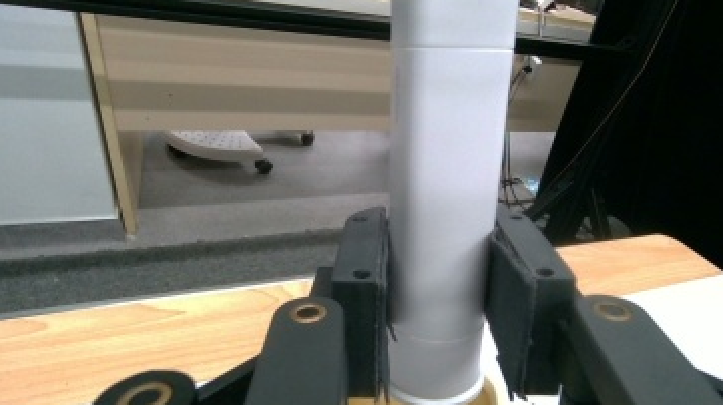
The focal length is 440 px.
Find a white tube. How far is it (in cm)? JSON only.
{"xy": [452, 13], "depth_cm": 7.6}
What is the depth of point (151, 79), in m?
1.070
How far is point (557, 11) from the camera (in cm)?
150.6
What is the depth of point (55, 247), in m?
1.150
